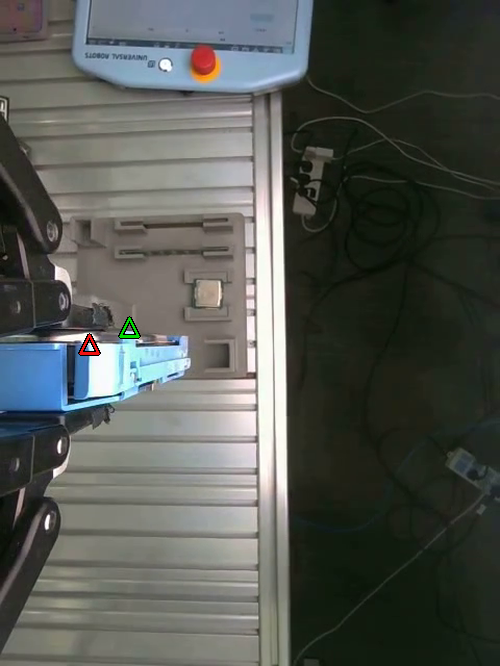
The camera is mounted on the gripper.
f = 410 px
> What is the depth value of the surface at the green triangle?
Around 51.7 cm.
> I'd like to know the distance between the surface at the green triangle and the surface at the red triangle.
Around 40.0 cm.
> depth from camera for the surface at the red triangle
Around 12.9 cm.
